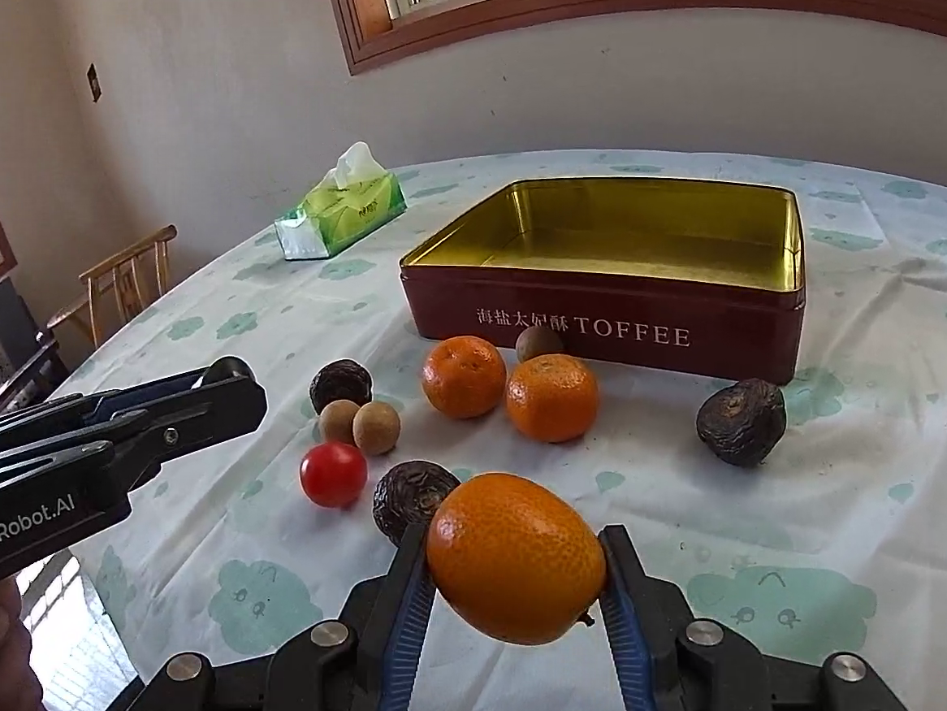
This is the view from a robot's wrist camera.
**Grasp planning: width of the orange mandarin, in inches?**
1.5

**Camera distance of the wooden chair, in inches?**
42.3

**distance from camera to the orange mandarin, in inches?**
3.7

